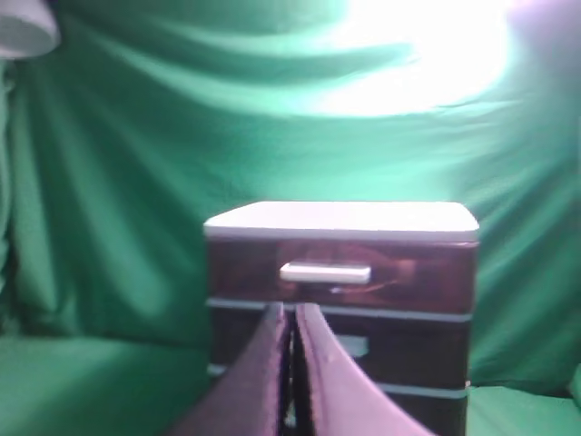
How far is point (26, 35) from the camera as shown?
2.760ft

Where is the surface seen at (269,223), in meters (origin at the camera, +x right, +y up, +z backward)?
(-0.030, -0.029, -0.574)

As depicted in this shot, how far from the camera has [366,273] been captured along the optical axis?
1.687ft

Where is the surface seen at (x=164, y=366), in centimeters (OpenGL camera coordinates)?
(-23.1, -29.8, -81.0)

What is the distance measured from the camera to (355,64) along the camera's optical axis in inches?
28.68

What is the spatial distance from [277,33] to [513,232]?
503 mm

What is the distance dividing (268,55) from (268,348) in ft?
2.35

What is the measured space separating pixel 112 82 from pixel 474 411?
82.9 cm

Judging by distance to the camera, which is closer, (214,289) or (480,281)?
(214,289)

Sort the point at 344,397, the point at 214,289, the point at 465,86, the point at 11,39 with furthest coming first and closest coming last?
the point at 11,39 > the point at 465,86 > the point at 214,289 > the point at 344,397

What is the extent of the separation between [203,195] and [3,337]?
0.57m

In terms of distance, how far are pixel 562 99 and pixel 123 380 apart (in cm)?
83.5

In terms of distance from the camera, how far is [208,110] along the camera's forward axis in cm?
79.0

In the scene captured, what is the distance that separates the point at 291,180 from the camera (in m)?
0.77

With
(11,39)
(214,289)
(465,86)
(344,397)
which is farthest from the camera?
(11,39)

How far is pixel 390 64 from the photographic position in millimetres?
720

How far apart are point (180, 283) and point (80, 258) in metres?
0.23

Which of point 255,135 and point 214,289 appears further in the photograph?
point 255,135

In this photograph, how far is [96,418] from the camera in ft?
2.20

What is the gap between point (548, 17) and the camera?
64.9 cm

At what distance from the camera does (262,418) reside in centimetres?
6.7

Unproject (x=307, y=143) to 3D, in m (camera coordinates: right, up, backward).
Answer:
(0.025, 0.098, -0.757)

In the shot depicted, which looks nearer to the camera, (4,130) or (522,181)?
(522,181)
